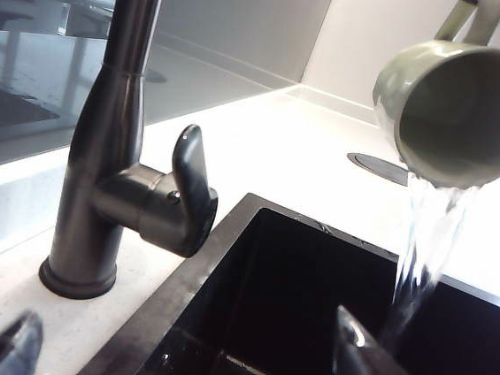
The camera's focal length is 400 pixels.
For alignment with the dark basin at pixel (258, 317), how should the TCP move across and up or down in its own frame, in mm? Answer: right: 48 millimeters and down: 318 millimeters
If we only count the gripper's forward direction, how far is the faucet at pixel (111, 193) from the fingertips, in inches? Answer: 5.1 inches
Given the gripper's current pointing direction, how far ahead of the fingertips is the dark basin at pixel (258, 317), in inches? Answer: 10.7 inches
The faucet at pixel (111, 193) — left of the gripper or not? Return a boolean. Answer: true
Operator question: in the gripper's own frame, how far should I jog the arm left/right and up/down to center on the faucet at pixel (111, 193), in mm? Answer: left: 57 millimeters and down: 48 millimeters
